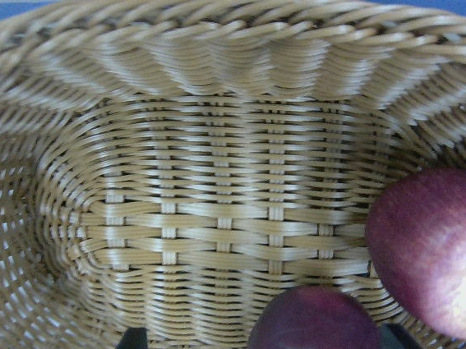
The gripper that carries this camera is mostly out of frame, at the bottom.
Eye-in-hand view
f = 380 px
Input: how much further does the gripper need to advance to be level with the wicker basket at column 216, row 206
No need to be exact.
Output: 7 centimeters
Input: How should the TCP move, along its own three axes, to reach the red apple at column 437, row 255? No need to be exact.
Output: right: 8 centimeters; up: 3 centimeters; forward: 1 centimeter
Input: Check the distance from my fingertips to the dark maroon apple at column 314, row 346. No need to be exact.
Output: 4 centimeters
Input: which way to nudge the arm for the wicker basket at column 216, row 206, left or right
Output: left
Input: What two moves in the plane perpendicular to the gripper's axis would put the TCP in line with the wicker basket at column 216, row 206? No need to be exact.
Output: left: 2 centimeters; up: 4 centimeters
